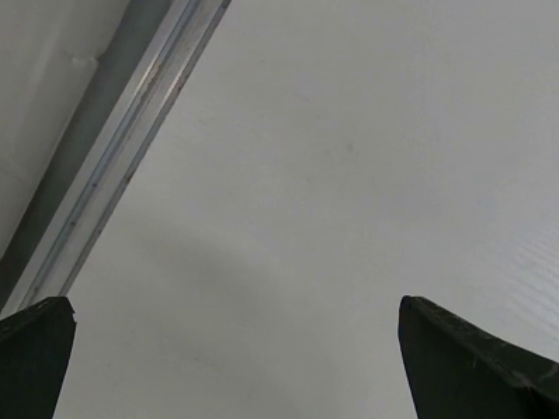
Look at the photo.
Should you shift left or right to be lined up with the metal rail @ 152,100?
Left
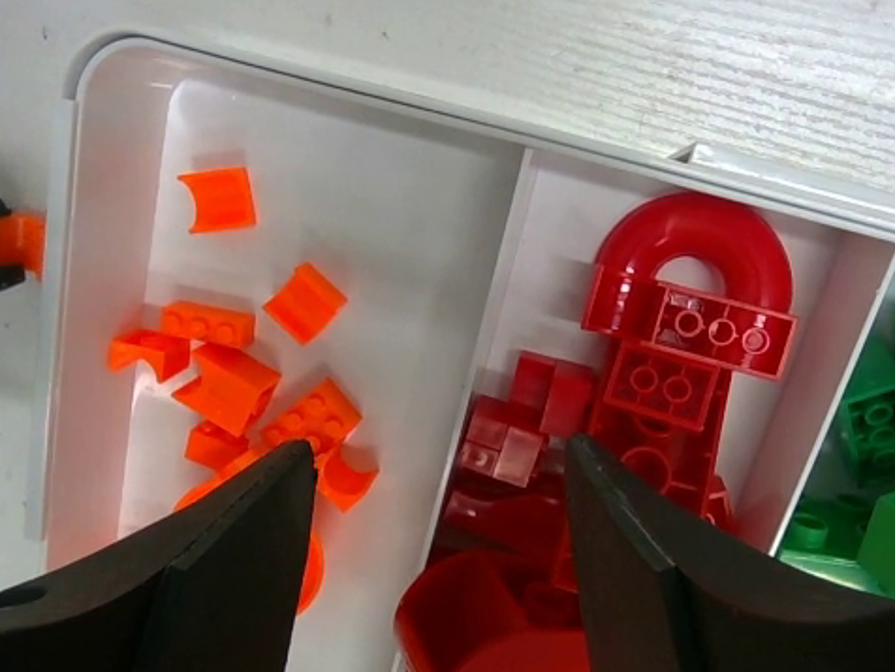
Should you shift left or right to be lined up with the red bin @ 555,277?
Right
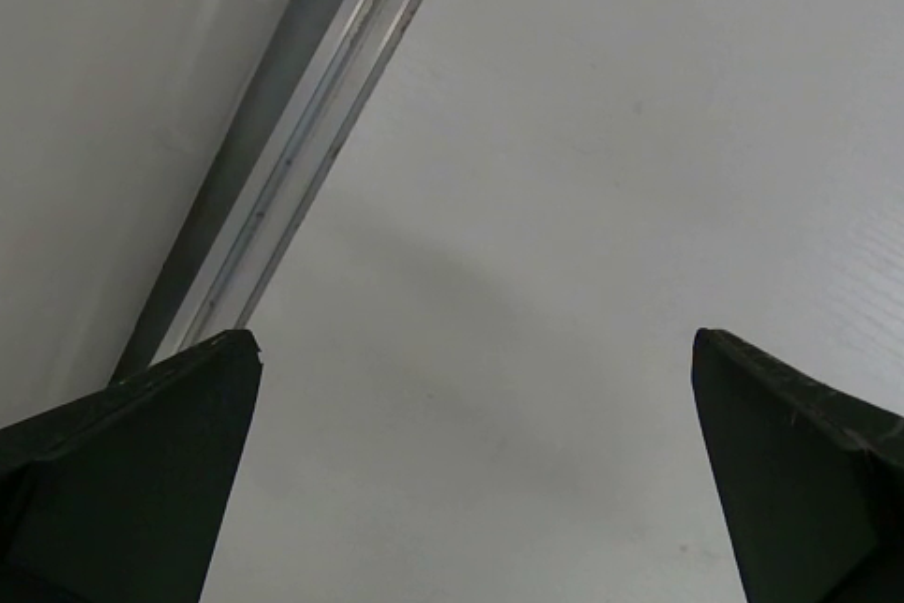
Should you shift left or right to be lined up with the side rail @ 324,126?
Left
